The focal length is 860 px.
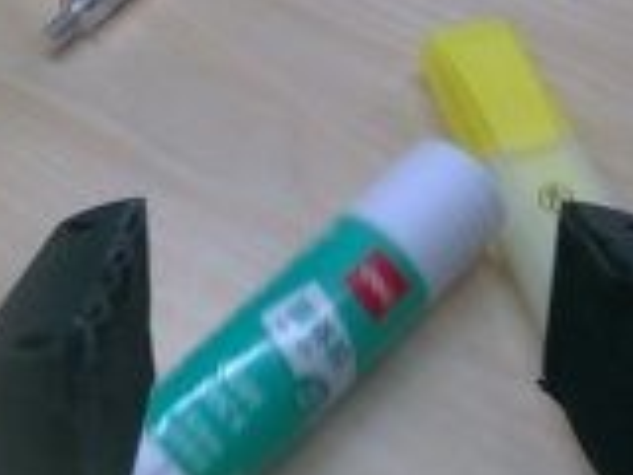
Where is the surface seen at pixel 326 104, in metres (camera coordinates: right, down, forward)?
(0.002, -0.034, 0.218)

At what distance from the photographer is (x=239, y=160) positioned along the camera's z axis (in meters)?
0.210

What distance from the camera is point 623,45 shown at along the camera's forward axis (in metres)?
0.223

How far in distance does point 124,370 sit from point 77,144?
0.142m

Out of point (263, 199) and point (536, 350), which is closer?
point (536, 350)

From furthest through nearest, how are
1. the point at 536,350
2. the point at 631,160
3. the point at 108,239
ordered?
the point at 631,160, the point at 536,350, the point at 108,239

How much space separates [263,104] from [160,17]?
4.7cm

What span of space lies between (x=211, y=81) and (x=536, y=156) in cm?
8.8

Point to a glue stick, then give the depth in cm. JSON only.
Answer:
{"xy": [302, 346], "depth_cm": 15.4}

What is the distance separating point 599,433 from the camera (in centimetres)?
9.1

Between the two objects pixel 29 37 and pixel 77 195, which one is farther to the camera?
pixel 29 37

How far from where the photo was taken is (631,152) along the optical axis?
203 mm

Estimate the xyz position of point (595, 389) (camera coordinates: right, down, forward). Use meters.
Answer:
(0.029, 0.016, 0.091)

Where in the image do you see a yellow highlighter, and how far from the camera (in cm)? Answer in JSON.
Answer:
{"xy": [516, 136], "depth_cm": 18.9}

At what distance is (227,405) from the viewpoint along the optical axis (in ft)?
0.486

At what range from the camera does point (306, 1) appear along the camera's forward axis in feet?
0.789

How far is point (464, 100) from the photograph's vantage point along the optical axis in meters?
0.200

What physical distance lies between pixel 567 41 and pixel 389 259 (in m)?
0.098

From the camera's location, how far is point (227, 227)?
0.198 metres
